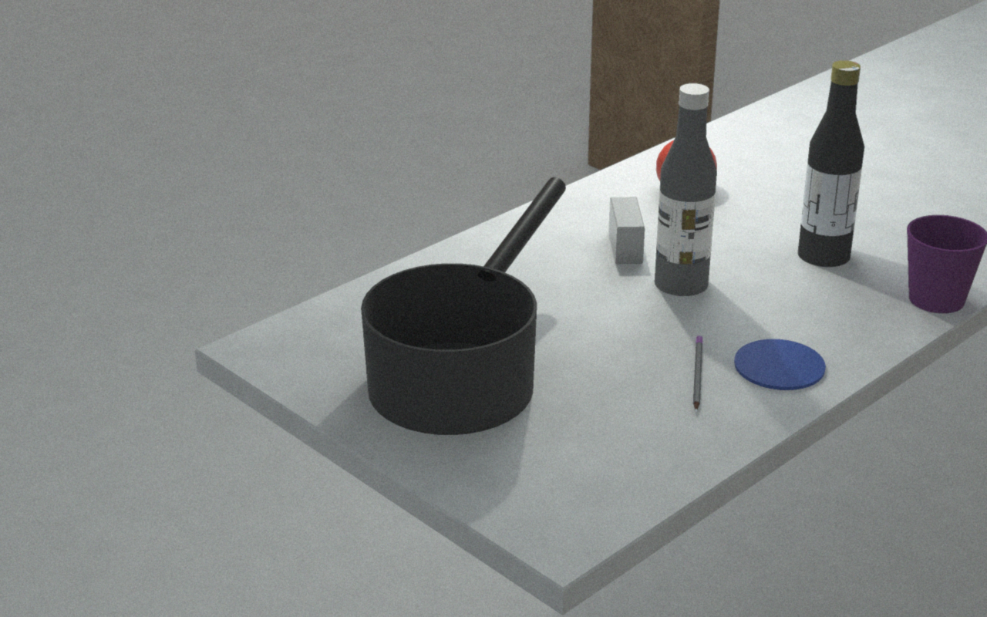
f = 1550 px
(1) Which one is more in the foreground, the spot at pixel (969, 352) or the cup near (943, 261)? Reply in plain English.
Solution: It looks like the cup near (943, 261) is nearer.
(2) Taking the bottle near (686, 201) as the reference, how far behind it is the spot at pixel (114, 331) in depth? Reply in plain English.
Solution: Roughly 130 cm.
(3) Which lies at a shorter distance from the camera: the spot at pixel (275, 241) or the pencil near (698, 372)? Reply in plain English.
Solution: The pencil near (698, 372).
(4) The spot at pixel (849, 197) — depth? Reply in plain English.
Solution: Close to 171 cm.
